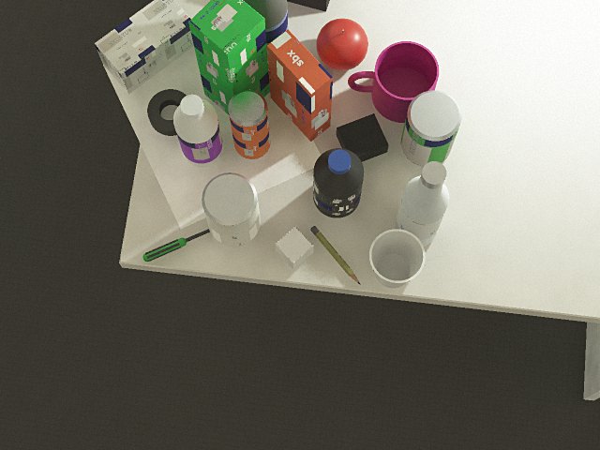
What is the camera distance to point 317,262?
150.1 cm

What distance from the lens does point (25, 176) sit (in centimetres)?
221.6

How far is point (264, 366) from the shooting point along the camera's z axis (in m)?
2.098

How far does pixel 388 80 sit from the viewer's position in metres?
1.577

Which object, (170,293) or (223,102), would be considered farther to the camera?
(170,293)

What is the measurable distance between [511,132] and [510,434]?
742mm

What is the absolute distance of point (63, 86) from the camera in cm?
227.4

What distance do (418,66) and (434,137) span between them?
6.69 inches

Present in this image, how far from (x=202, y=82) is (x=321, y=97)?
0.666ft

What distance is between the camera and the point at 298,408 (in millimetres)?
2074

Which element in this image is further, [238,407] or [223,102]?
[238,407]

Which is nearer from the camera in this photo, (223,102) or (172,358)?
(223,102)

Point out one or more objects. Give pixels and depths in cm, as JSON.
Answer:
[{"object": "box", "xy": [230, 50], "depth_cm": 134.5}, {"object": "bottle", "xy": [424, 203], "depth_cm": 135.0}]

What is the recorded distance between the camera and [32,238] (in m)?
2.177

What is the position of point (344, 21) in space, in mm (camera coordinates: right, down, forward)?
(64, -294, 1539)

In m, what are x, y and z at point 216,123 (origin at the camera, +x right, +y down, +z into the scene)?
(-0.114, -0.138, 1.444)

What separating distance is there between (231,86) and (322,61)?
0.583ft

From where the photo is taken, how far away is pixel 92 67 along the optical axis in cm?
228.7
